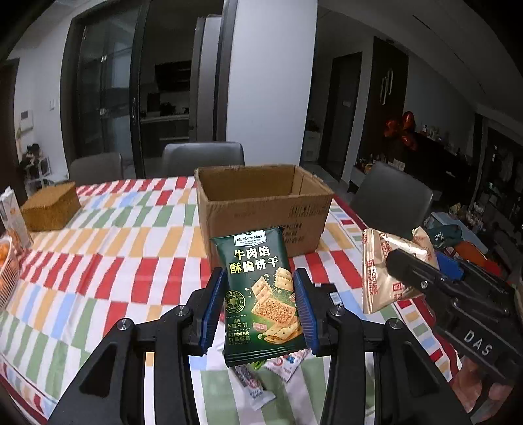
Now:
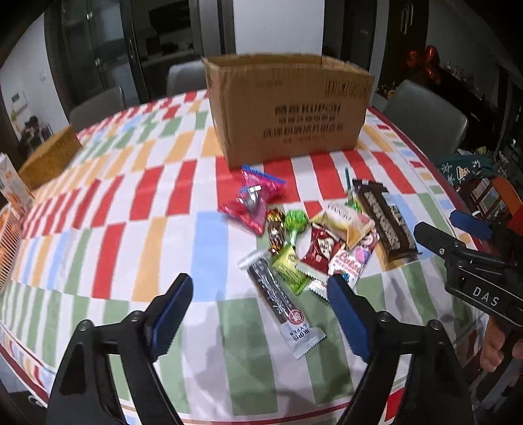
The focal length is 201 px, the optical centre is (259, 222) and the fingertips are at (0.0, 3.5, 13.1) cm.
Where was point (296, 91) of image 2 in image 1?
[265, 218]
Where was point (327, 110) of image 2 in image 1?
[290, 228]
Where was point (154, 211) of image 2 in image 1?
[151, 299]
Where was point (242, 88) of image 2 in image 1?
[223, 217]
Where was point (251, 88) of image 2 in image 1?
[230, 218]
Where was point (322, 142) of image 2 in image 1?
[286, 250]
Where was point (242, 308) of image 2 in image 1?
[215, 376]
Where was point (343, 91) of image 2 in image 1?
[304, 212]
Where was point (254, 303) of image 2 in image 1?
[225, 373]
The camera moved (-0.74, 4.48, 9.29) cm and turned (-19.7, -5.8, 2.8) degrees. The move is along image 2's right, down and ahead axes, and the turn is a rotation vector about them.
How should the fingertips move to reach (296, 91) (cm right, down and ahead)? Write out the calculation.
Same point in image 1: (265, 218)
Lens distortion: too large to triangulate
Depth by eye ~ 20.8 cm
Right of the camera ~ 4.6 cm
Down from the camera ~ -16.2 cm
Offset = (right, down, depth) - fingertips = (4.6, -16.2, 20.8) - (0.0, 3.5, 13.1) = (4.6, -19.7, 7.7) cm
Between the fingers? no
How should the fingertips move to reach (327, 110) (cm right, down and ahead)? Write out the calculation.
Same point in image 1: (290, 228)
Lens distortion: too large to triangulate
Depth by eye ~ 24.0 cm
Right of the camera ~ 9.6 cm
Down from the camera ~ -15.9 cm
Offset = (right, down, depth) - fingertips = (9.6, -15.9, 24.0) - (0.0, 3.5, 13.1) = (9.6, -19.4, 10.9) cm
Between the fingers? no
